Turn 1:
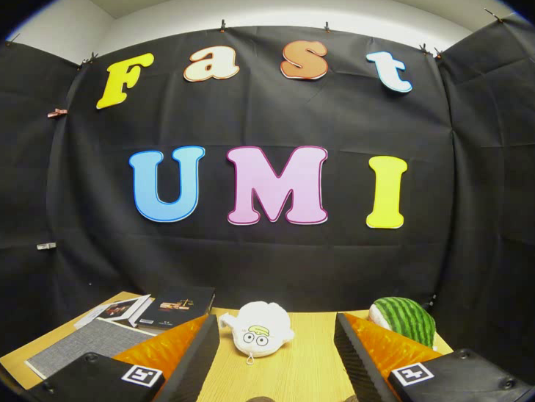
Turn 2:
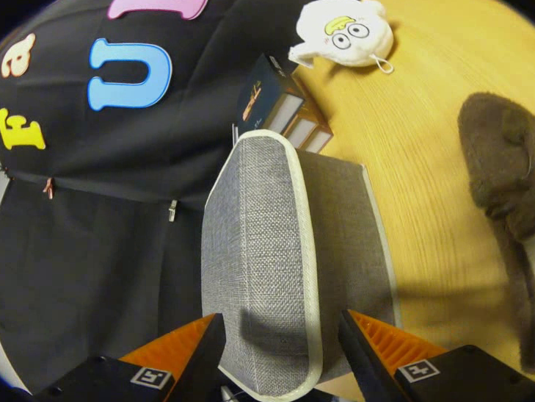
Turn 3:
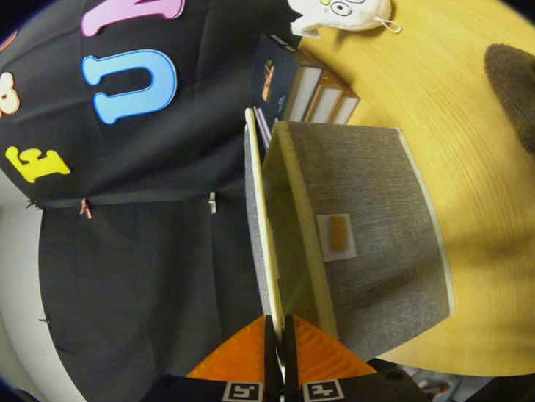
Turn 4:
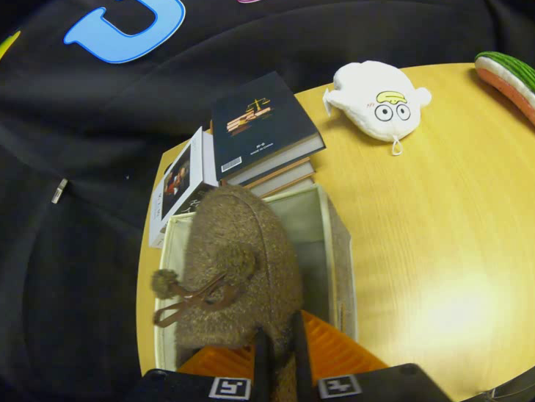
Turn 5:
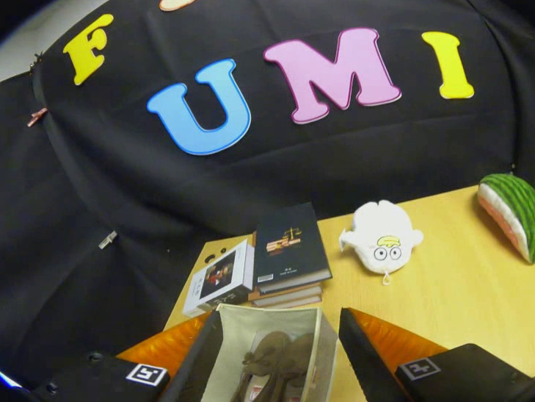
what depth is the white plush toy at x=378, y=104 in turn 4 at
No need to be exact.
Approximately 0.33 m.
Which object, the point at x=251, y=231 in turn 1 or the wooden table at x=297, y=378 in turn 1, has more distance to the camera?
The point at x=251, y=231 in turn 1 is the farther one.
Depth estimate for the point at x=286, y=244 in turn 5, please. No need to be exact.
Roughly 0.58 m from the viewpoint.
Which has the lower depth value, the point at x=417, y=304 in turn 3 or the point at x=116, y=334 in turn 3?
Pretty sure it's the point at x=417, y=304 in turn 3.
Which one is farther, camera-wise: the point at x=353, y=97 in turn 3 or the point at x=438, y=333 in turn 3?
The point at x=353, y=97 in turn 3 is further.
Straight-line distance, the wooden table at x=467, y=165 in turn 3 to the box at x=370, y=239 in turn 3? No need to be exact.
Straight line: 0.15 m.
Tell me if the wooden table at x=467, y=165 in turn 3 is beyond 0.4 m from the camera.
No.
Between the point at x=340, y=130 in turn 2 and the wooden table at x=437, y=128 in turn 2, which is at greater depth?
I think the point at x=340, y=130 in turn 2.
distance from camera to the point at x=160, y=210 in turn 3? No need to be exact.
About 1.20 m from the camera.
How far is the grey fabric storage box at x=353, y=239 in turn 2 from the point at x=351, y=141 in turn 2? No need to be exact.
Roughly 0.20 m.
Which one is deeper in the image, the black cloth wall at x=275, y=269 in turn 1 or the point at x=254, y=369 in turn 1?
Looks like the black cloth wall at x=275, y=269 in turn 1.
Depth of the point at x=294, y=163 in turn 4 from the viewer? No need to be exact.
0.36 m.
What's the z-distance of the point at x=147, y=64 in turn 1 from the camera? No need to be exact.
Roughly 0.87 m.
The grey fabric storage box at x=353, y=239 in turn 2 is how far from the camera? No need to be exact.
0.23 m.
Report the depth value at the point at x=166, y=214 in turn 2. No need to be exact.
Depth: 1.17 m.
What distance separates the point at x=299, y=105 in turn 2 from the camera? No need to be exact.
Around 0.33 m.
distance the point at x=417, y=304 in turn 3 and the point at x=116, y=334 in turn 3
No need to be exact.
1.25 m
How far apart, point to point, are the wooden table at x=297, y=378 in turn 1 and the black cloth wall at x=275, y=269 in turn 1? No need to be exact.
About 0.49 m apart.
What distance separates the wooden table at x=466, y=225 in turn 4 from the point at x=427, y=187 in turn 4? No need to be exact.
About 0.10 m apart.
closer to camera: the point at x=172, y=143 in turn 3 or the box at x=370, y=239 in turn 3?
the box at x=370, y=239 in turn 3
